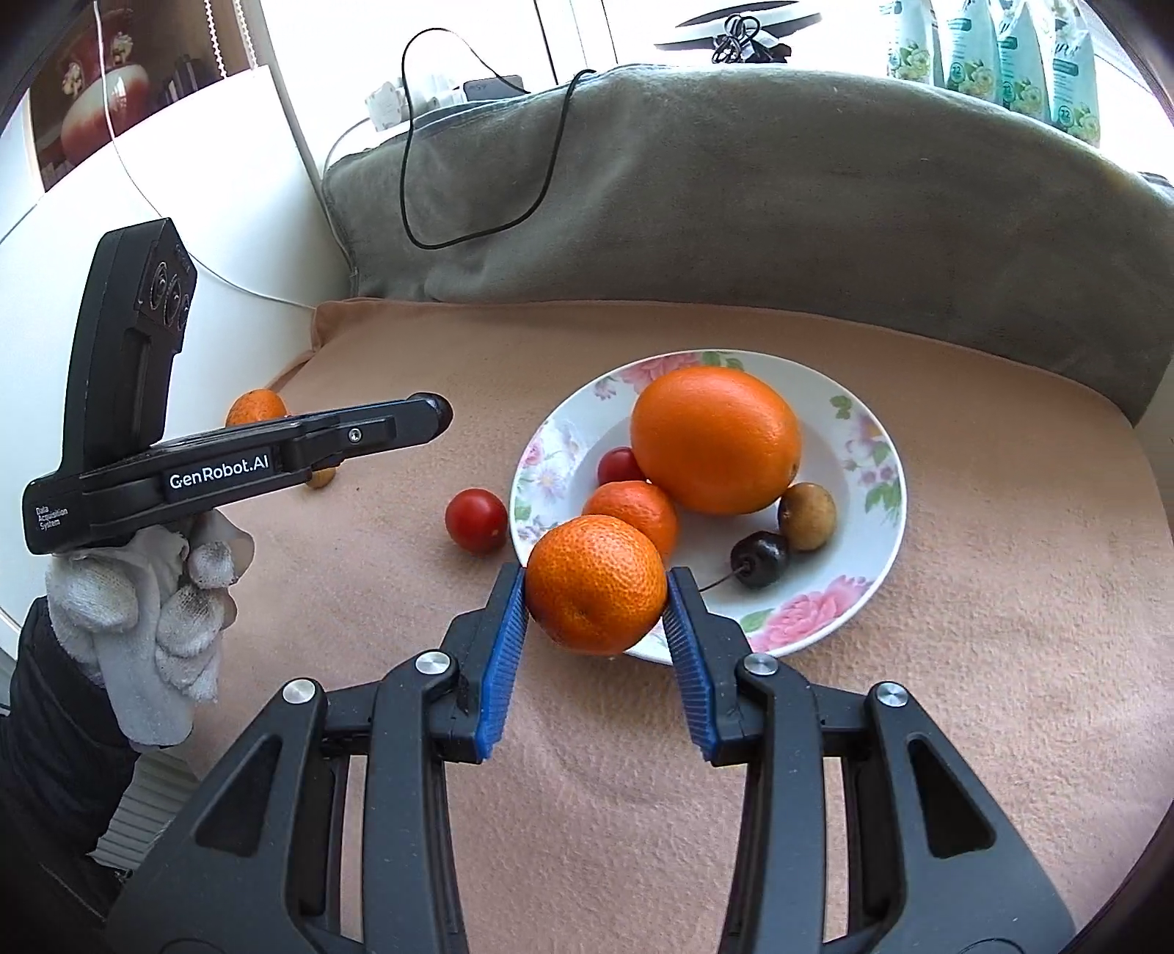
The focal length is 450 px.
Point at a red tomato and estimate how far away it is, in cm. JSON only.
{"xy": [475, 514], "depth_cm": 21.4}
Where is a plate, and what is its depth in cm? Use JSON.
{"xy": [850, 455], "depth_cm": 18.9}
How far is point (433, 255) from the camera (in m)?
0.401
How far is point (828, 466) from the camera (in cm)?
19.6
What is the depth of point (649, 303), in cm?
32.6
